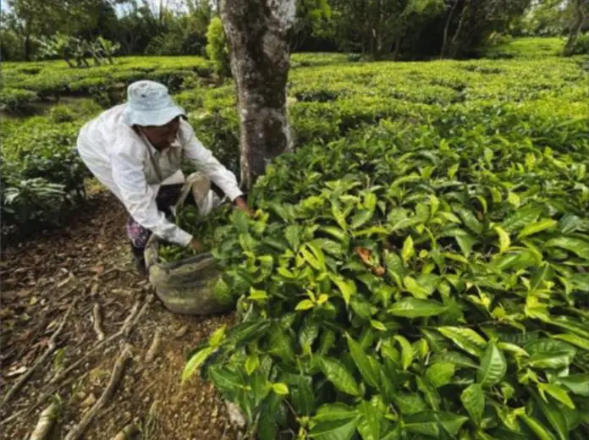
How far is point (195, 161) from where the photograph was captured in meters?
2.58

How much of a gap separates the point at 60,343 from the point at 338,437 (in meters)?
2.21

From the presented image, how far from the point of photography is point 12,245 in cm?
333

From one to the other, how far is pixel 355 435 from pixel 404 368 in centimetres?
20

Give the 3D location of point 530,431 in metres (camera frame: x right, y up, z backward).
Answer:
(0.53, -0.48, -0.86)

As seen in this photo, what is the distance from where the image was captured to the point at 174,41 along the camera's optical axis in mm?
27266

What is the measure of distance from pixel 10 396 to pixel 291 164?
6.46 feet

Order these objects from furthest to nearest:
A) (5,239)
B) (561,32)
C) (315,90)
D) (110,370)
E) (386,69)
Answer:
1. (561,32)
2. (386,69)
3. (315,90)
4. (5,239)
5. (110,370)

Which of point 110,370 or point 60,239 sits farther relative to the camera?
point 60,239

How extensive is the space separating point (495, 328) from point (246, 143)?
1.90m

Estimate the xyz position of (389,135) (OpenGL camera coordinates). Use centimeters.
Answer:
(61, 54, -245)

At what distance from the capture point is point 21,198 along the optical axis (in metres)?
3.20

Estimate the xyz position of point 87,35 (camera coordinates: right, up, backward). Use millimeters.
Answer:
(-15044, 13444, -27594)

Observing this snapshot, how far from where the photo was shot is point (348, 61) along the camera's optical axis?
63.3ft

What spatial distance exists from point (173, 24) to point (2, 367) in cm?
3165

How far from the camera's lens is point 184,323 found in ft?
7.78

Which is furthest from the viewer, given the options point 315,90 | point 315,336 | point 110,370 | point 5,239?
point 315,90

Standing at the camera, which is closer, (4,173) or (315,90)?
(4,173)

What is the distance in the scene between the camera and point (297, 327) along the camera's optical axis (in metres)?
1.16

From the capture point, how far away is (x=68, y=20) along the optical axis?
21578mm

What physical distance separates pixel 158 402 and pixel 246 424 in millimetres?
540

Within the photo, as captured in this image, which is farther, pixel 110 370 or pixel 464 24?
pixel 464 24

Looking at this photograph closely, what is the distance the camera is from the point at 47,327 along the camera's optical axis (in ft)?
8.25
